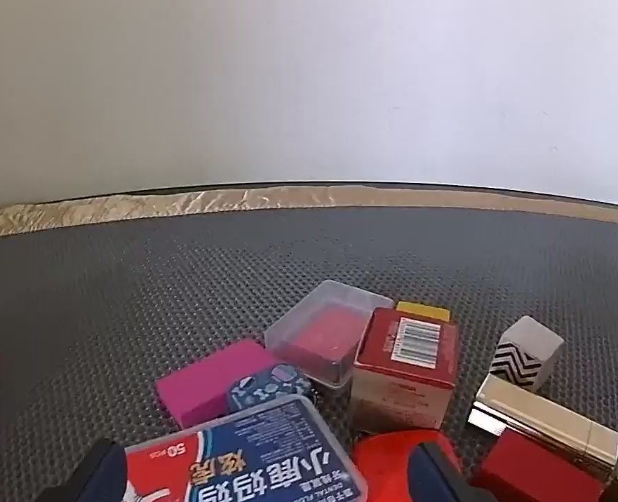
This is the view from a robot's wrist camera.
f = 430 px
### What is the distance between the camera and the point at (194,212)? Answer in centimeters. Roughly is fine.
From the lens, the point at (194,212) is about 47cm away.

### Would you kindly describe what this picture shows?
Several small boxes and other colourful items sit together on a dark textured surface in front of a plain pale wall.

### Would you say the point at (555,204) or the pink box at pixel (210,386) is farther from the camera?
Of the point at (555,204) and the pink box at pixel (210,386), the camera is farther from the point at (555,204).

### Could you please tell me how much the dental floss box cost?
I can't tell its price from the photo.

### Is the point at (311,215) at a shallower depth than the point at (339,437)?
No

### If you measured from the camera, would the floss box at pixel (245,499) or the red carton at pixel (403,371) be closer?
For the floss box at pixel (245,499) versus the red carton at pixel (403,371), closer to the camera is the floss box.

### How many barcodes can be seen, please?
There is one barcode visible.

